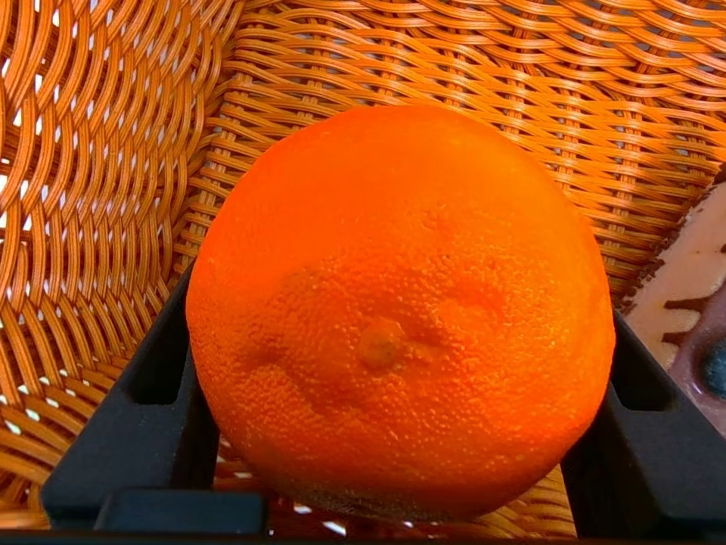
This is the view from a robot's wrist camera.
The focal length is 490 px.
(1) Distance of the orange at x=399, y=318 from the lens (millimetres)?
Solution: Its depth is about 70mm.
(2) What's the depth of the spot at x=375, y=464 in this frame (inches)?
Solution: Approximately 2.8in.
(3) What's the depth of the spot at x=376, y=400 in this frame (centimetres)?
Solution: 7.1cm from the camera.
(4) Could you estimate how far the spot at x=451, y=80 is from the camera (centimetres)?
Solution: Close to 17.4cm.
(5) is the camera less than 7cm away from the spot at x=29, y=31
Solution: nope
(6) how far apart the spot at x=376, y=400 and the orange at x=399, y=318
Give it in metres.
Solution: ~0.012m
